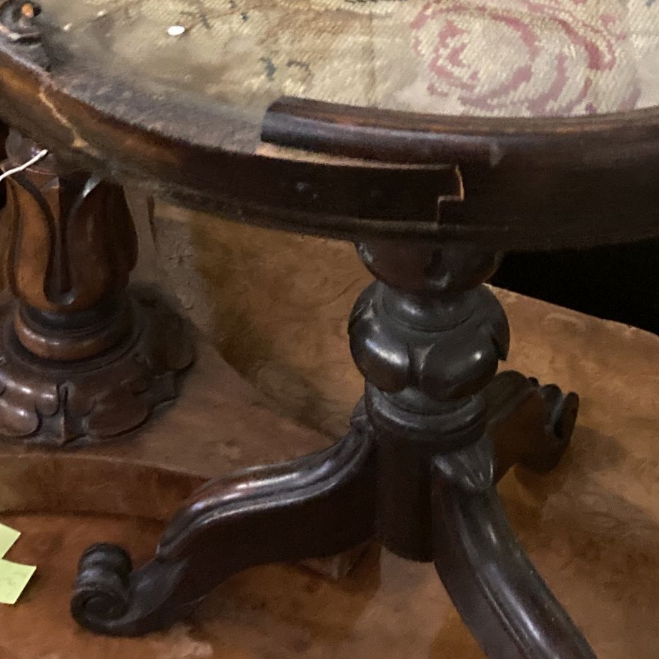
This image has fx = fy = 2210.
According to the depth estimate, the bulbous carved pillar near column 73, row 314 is 134 centimetres from the camera.
